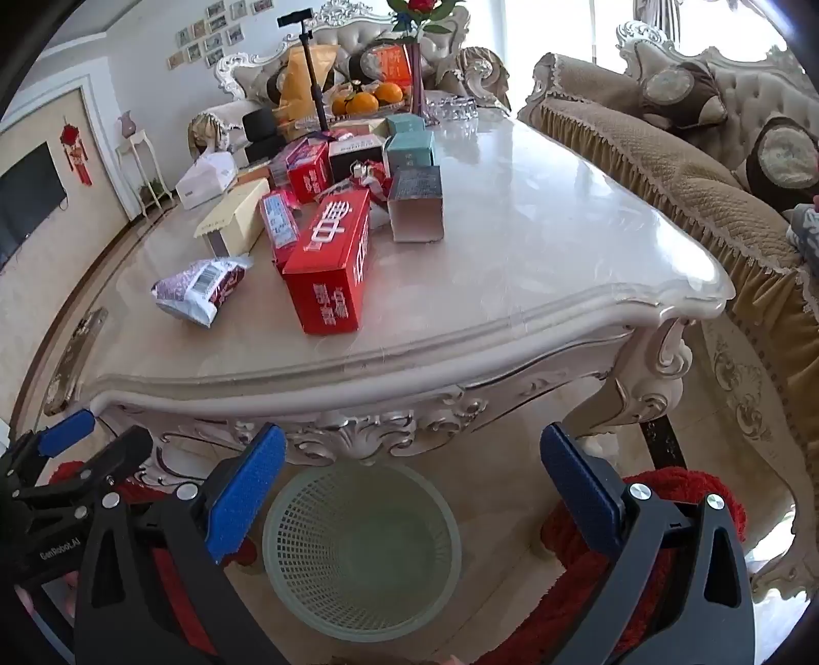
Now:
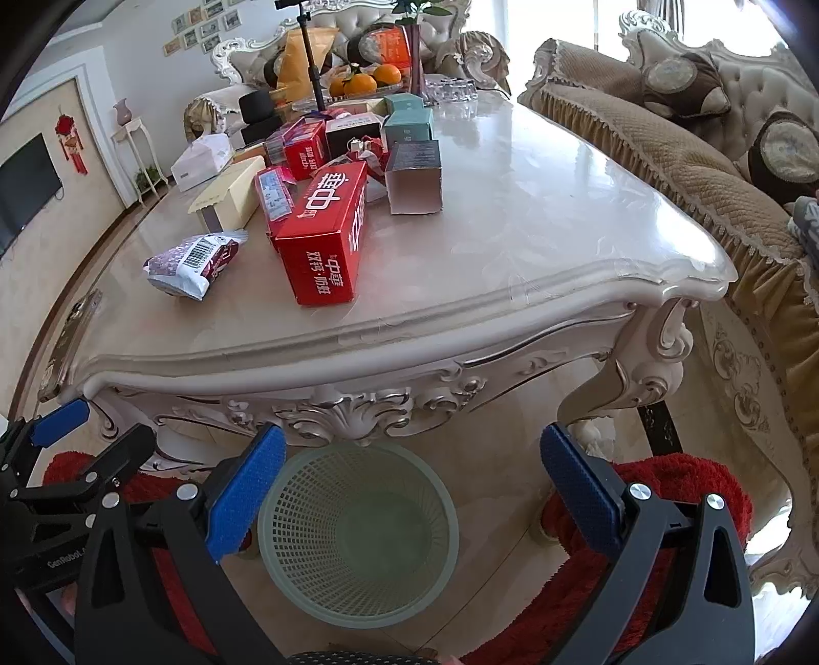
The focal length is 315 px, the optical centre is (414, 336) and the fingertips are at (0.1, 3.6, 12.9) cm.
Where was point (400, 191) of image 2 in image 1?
[403, 219]
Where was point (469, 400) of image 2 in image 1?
[471, 421]
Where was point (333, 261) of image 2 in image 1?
[339, 293]
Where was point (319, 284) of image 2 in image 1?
[324, 315]
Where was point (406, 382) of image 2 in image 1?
[409, 406]
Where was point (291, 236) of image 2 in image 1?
[297, 270]
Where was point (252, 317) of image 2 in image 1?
[259, 343]
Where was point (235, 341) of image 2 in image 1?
[242, 367]
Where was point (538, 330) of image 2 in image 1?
[538, 354]
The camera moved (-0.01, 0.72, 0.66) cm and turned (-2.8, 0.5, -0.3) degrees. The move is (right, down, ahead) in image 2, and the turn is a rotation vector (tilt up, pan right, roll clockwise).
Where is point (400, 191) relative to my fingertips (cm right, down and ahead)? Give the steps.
Same point in image 1: (403, 219)
Lens distortion: too large to triangulate
Depth: about 20.7 cm
Right of the camera: about -1.0 cm
Down from the camera: about -10.3 cm
Offset = (right, down, depth) - fingertips = (-1.0, -10.3, 20.7) - (0.1, 3.6, 12.9) = (-1.1, -13.9, 7.8) cm
Between the fingers? no
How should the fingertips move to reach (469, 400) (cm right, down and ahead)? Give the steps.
Same point in image 1: (471, 421)
Lens distortion: small
Corrected for the turn = (471, 421) rotated by (2.8, -0.5, 0.3) degrees = (467, 405)
Parallax in y = 405 - 400 = 5 px, too small to triangulate
Depth: about 29.3 cm
Right of the camera: about 5.2 cm
Down from the camera: about 6.1 cm
Offset = (right, down, depth) - fingertips = (5.2, 6.1, 29.3) - (0.1, 3.6, 12.9) = (5.1, 2.5, 16.4) cm
Between the fingers? no
